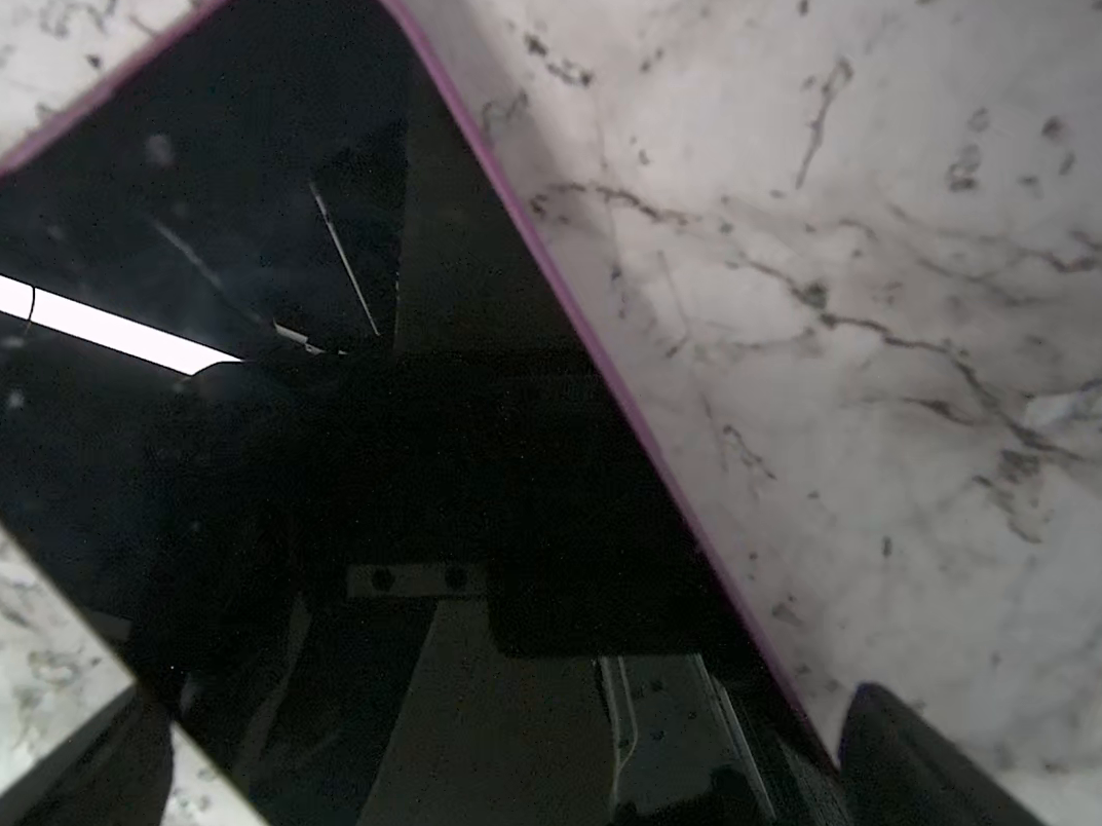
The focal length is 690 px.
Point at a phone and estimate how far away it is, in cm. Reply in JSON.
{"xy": [231, 339], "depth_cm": 8.0}
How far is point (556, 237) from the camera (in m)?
0.083
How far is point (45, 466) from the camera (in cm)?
8.5
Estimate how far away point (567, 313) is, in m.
0.082
